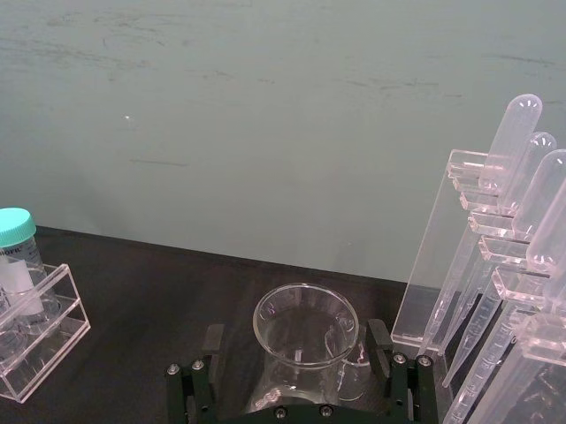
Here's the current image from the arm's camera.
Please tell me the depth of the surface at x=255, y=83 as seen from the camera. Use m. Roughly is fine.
about 0.56 m
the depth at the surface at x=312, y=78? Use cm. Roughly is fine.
about 54 cm
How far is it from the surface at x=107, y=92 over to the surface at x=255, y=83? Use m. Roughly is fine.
about 0.27 m
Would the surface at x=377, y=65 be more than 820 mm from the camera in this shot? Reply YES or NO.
NO
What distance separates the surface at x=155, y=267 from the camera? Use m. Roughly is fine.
about 0.39 m
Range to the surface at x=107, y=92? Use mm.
about 618 mm
